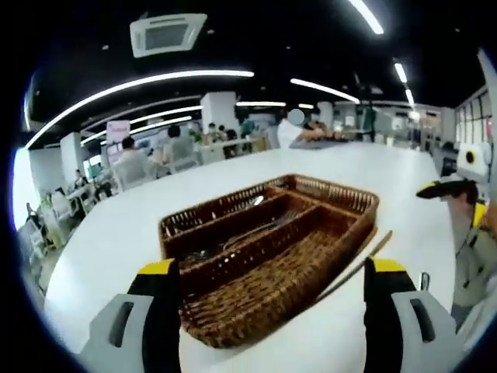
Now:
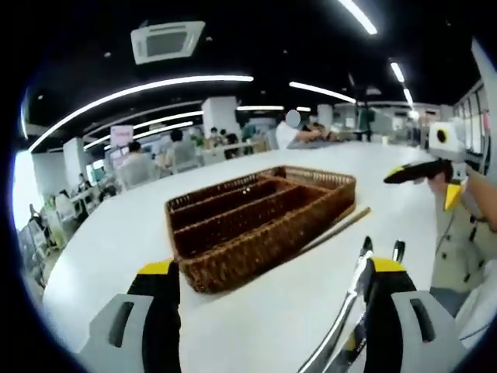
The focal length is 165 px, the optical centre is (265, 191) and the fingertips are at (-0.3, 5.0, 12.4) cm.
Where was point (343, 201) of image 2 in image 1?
[367, 226]
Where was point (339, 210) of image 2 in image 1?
[363, 237]
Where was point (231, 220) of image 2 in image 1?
[240, 254]
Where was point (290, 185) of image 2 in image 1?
[307, 204]
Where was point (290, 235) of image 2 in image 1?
[317, 278]
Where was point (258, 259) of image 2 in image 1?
[280, 309]
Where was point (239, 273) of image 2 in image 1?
[258, 327]
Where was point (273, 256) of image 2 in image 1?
[296, 302]
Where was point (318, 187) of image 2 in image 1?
[341, 210]
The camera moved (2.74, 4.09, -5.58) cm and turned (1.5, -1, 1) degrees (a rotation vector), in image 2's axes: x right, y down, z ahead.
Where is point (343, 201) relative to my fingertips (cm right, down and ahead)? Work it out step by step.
In image 1: (367, 226)
Lens distortion: too large to triangulate
Depth ≈ 27.7 cm
Right of the camera ≈ 14.4 cm
Down from the camera ≈ 1.8 cm
From the fingertips = (right, down, depth) - fingertips = (14.4, 1.8, 27.7) - (-0.3, 5.0, 12.4) = (14.7, -3.2, 15.3) cm
Would closing now pinch that exact spot? no
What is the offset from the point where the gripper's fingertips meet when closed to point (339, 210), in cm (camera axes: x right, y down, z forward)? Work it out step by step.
In image 1: (363, 237)
Lens distortion: too large to triangulate
Depth ≈ 27.3 cm
Right of the camera ≈ 13.4 cm
Down from the camera ≈ 3.5 cm
From the fingertips = (right, down, depth) - fingertips = (13.4, 3.5, 27.3) - (-0.3, 5.0, 12.4) = (13.7, -1.5, 14.9) cm
Would closing now pinch that exact spot? no
